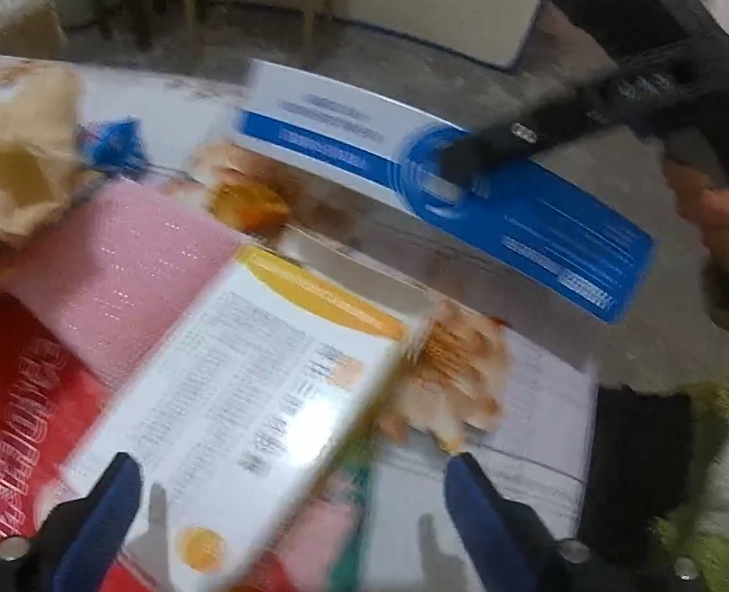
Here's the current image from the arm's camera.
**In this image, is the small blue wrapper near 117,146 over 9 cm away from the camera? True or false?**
True.

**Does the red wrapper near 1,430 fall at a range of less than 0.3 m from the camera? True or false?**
True.

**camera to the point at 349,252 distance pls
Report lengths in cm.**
22.2 cm.

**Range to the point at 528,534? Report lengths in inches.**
2.9 in.

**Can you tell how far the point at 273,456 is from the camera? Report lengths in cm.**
12.4 cm.

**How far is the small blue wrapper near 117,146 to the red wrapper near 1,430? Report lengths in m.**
0.163 m.

